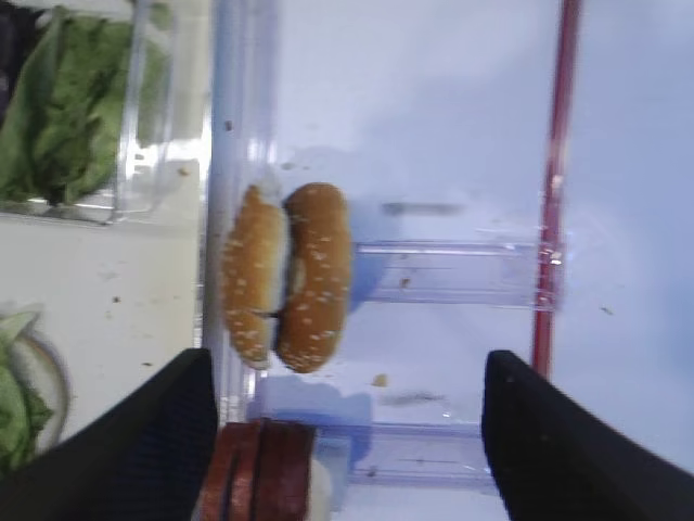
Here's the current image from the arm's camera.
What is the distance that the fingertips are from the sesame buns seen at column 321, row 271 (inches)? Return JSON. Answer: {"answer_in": 4.2}
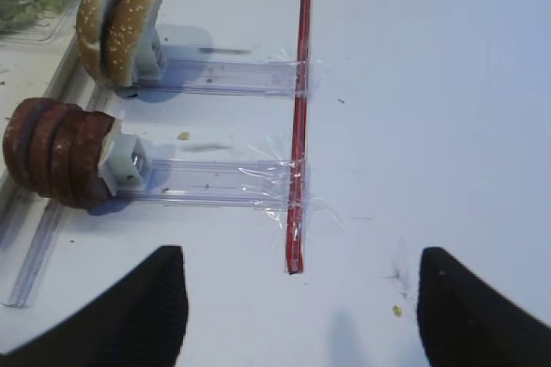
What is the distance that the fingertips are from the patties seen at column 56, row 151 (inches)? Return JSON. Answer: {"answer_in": 8.7}
